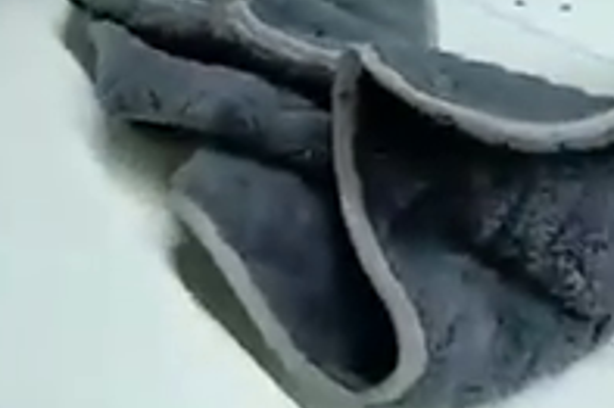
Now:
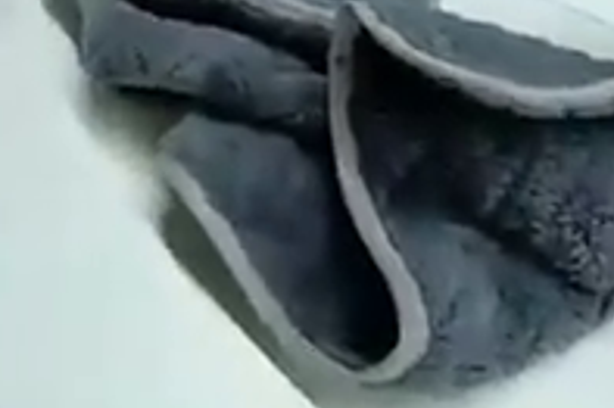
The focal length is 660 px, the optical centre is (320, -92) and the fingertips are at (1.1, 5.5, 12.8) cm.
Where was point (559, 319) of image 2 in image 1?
[554, 343]
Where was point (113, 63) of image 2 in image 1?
[127, 100]
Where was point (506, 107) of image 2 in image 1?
[502, 143]
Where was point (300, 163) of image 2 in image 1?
[306, 198]
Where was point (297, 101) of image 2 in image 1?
[304, 138]
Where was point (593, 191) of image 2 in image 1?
[587, 221]
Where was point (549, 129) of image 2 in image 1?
[543, 163]
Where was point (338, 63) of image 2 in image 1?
[341, 101]
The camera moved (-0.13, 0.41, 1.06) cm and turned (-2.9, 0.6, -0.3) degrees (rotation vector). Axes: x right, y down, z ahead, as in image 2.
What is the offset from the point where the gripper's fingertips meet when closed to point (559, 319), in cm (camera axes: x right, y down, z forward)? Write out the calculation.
Same point in image 1: (554, 343)
Lens distortion: too large to triangulate
Estimated depth: about 16.0 cm
Right of the camera: about 7.1 cm
Down from the camera: about 12.3 cm
Offset = (right, down, depth) - fingertips = (7.1, 12.3, 16.0) - (1.1, 5.5, 12.8) = (6.0, 6.8, 3.2) cm
Between the fingers? no
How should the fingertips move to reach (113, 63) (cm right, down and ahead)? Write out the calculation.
Same point in image 1: (127, 100)
Lens distortion: too large to triangulate
Estimated depth: about 25.2 cm
Right of the camera: about -8.3 cm
Down from the camera: about 6.3 cm
Offset = (right, down, depth) - fingertips = (-8.3, 6.3, 25.2) - (1.1, 5.5, 12.8) = (-9.4, 0.8, 12.4) cm
Between the fingers? no
